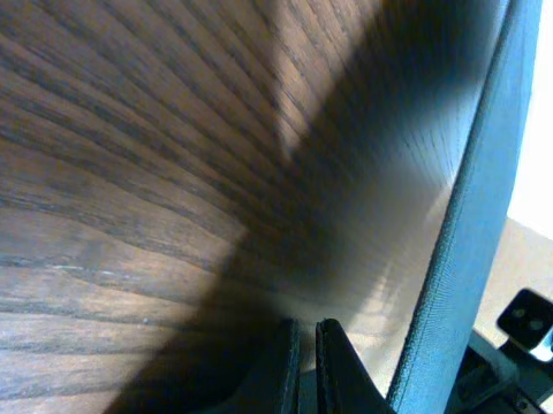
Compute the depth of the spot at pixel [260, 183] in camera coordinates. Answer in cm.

The spot at pixel [260, 183] sits about 11.8 centimetres away.

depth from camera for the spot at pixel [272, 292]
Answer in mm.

Somewhere near 165 millimetres.

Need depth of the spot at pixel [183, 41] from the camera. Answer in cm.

Somewhere near 7.6 centimetres.

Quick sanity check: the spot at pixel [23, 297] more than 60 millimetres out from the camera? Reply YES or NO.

YES.

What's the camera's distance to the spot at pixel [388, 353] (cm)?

Close to 58.4 centimetres.

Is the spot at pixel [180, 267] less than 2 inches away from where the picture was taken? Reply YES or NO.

NO.

